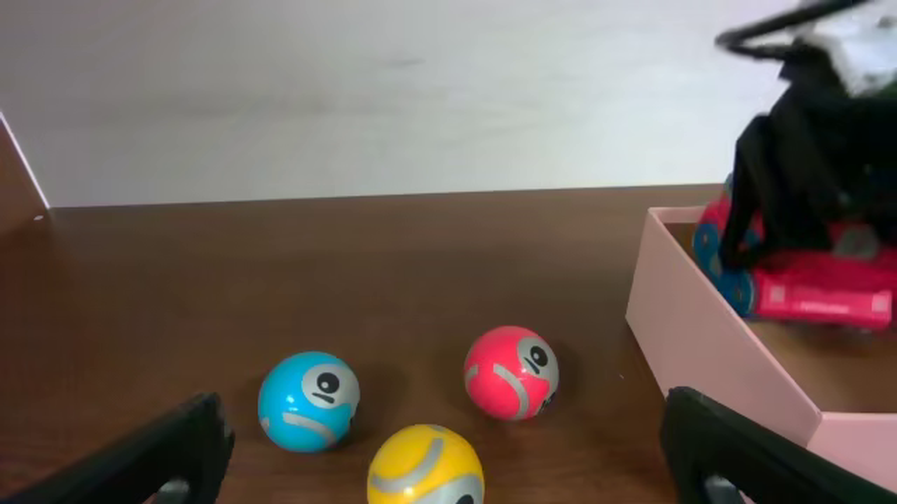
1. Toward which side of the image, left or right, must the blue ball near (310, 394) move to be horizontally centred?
Right.
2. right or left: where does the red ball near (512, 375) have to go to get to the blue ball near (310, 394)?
Left.
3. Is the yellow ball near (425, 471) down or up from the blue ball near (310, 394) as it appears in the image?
Down.
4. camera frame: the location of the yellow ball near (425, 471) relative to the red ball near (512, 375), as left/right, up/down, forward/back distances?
4.8 cm to the left / 2.8 cm down / 5.9 cm back.
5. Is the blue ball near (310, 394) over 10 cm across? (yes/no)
No.
